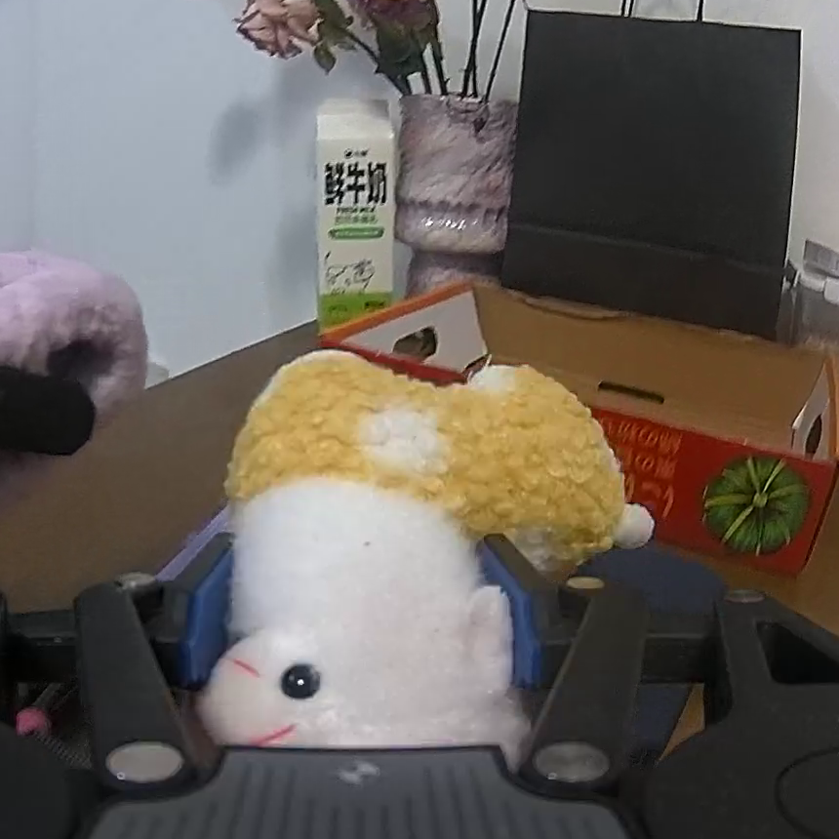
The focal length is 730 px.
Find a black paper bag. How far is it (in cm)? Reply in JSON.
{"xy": [654, 131], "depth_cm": 54.2}
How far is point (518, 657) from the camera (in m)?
0.099
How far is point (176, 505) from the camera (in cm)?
39.9
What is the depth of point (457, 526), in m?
0.133
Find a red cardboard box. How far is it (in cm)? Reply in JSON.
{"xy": [698, 385], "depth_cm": 53.9}
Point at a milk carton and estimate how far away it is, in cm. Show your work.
Position in the image: (356, 143)
Endpoints: (318, 214), (393, 214)
Apparent size = 393 - 318 = 75 px
Physical size: about 6.9 cm
Distance = focal length * physical size / apparent size = 730 * 6.9 / 75 = 67.2 cm
